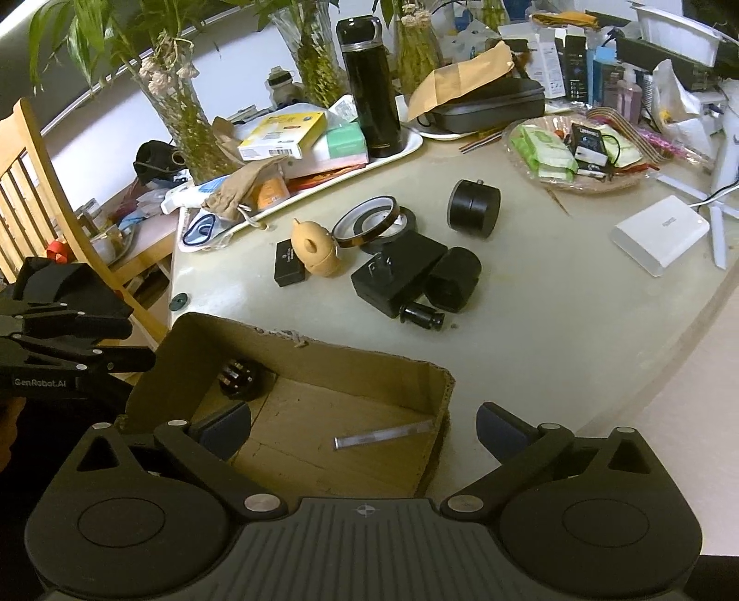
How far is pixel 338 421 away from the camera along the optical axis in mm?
263

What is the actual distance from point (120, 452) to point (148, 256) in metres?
0.882

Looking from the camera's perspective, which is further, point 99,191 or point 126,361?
point 99,191

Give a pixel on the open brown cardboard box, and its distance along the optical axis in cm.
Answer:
(370, 370), 22.7 cm

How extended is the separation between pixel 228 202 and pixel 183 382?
267 millimetres

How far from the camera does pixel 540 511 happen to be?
5.1 centimetres

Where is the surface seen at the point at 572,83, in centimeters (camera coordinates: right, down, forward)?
(43.6, -50.1, 50.2)

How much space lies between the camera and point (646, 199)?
33.9cm

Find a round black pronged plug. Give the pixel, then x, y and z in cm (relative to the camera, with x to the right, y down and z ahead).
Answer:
[237,378], at (-11.1, 5.0, 28.3)

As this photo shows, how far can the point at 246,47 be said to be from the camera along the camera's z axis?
2.556 ft

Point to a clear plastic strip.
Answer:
[386, 436]

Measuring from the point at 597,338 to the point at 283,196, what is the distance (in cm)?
43.2

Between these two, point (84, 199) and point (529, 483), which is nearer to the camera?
point (529, 483)

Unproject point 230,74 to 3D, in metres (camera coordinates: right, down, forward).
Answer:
(-0.424, -0.771, 0.821)

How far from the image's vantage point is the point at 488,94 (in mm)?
444

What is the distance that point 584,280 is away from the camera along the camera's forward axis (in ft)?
0.971

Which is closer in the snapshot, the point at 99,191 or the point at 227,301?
the point at 227,301

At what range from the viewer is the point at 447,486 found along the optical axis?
22.2 centimetres

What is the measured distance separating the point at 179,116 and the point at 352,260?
43.1 centimetres

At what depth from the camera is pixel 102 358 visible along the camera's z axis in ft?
0.557
